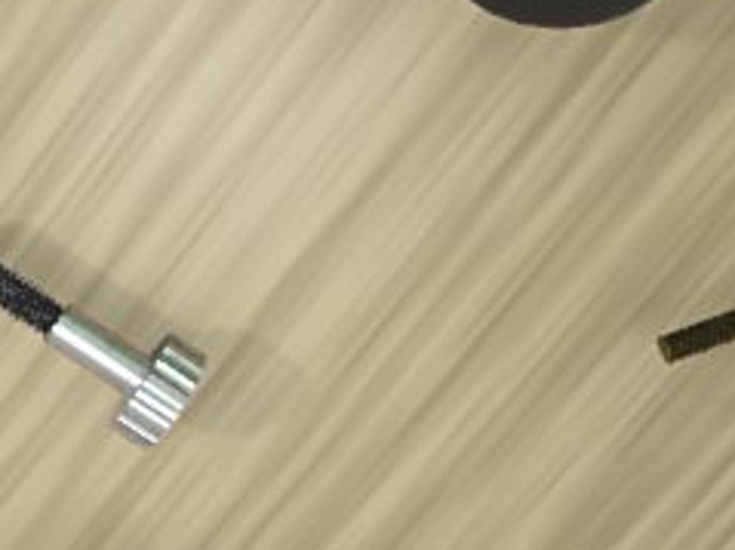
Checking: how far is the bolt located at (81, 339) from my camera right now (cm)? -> Approx. 25.2 centimetres
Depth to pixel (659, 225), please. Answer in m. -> Approx. 0.281 metres
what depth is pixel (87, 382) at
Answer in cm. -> Approx. 27.5 centimetres
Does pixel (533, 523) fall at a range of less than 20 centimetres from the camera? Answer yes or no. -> No
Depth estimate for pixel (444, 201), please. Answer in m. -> Approx. 0.273 metres
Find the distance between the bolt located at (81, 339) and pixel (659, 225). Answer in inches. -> Approx. 6.1 inches
